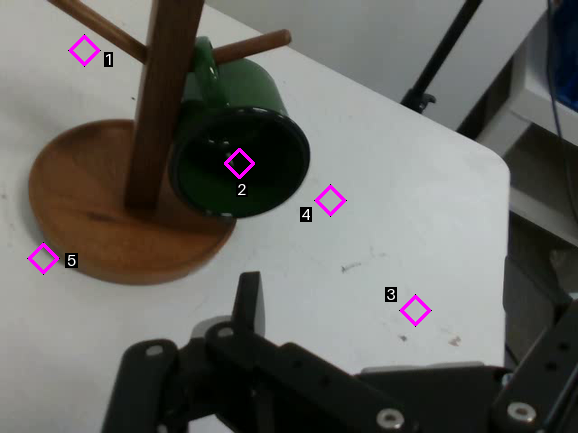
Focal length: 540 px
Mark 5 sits 14.3 inches from the camera.
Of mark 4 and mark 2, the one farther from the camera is mark 4.
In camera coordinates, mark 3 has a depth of 17.4 inches.
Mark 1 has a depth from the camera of 20.0 inches.
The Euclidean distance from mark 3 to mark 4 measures 4.8 inches.
